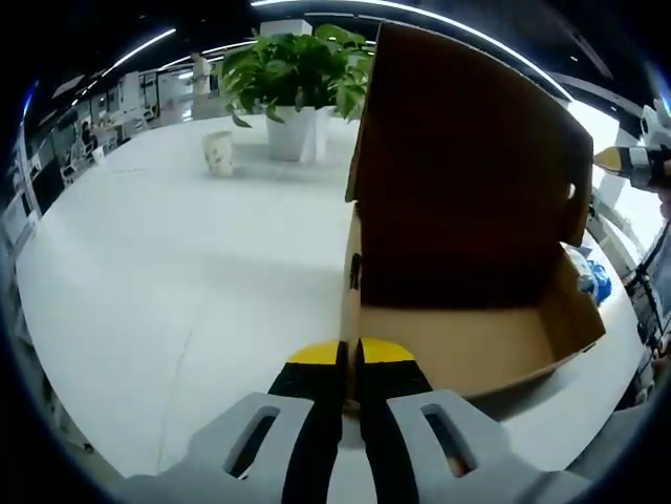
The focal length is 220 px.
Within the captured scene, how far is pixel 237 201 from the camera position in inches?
13.01

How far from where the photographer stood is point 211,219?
28.9 cm

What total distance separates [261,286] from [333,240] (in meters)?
0.110

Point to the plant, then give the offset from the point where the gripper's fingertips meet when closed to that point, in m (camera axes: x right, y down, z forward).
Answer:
(295, 72), offset (-0.087, -0.355, 0.180)

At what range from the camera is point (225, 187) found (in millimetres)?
360

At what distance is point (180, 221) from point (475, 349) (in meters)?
0.428

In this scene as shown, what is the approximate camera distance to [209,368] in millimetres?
145

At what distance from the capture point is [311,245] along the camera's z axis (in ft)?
0.905

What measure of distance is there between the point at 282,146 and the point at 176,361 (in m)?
0.441

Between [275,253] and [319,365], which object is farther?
[275,253]

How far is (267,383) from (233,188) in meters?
0.332

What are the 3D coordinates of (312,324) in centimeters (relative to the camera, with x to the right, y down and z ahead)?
(-3.0, 7.6, 19.7)

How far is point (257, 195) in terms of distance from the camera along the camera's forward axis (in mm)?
345

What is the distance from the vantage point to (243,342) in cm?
17.2

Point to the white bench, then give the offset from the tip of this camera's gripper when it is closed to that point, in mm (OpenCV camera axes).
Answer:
[157, 263], offset (-245, -24, 91)

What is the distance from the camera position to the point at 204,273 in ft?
0.720

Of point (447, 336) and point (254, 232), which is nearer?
point (447, 336)

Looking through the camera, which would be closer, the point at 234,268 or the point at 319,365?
the point at 319,365

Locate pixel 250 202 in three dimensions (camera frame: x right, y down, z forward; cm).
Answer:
(-15.3, -6.7, 33.2)

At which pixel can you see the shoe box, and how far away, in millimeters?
(461, 336), 189 millimeters
